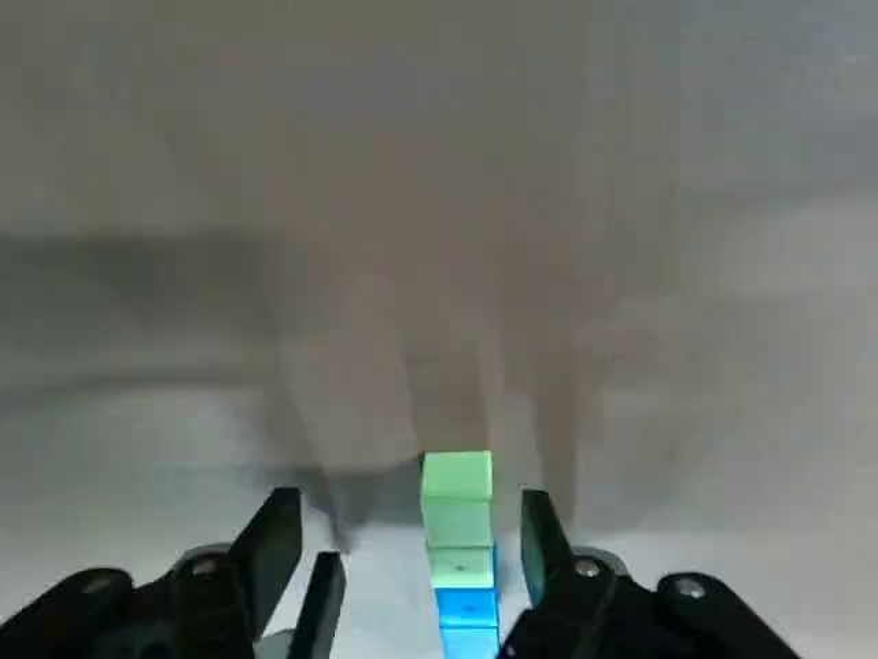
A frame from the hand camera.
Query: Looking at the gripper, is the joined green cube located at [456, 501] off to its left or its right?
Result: right
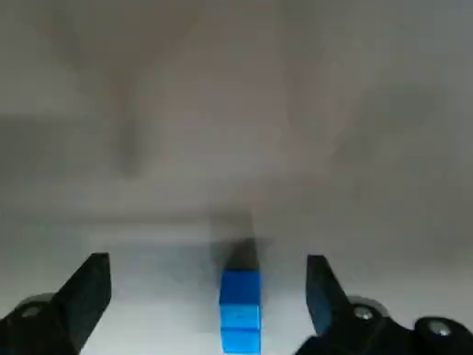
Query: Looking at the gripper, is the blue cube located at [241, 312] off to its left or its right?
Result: right
